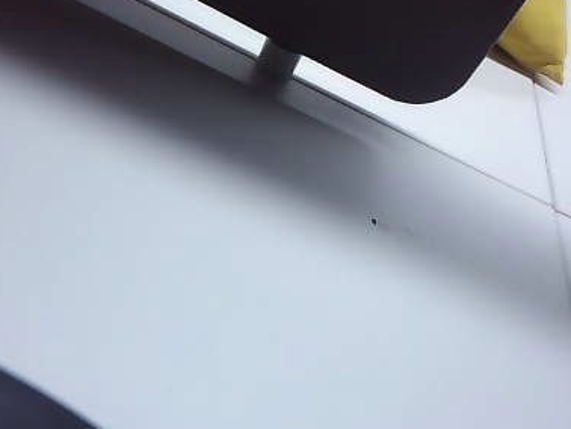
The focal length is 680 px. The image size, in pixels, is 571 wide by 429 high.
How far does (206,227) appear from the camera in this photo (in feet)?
1.01

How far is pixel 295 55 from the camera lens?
411mm

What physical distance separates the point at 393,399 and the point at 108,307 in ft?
0.39

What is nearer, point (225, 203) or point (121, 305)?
point (121, 305)

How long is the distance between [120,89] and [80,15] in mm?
66

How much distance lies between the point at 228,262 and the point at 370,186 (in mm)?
116

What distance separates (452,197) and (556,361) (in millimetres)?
114

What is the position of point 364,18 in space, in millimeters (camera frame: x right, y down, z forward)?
(44, -108, 380)

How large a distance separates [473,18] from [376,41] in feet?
0.17

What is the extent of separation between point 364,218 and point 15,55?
0.19 metres

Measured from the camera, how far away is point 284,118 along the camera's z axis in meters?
0.40

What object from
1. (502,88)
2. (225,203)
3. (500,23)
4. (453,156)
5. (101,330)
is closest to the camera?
(101,330)

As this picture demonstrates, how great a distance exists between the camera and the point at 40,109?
319 mm

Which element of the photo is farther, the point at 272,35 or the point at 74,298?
the point at 272,35

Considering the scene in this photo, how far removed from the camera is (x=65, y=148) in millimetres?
308

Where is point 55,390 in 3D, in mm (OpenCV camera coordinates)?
(-75, 58, 225)

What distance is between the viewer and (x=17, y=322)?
0.24 metres

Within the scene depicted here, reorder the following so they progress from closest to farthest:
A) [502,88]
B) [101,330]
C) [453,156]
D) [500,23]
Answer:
1. [101,330]
2. [500,23]
3. [453,156]
4. [502,88]

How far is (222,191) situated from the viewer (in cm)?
33.0

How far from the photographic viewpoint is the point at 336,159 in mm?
388

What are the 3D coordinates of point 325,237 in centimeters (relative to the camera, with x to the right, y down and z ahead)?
(2.0, 1.1, 33.5)

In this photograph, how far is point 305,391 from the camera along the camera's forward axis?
10.43 inches
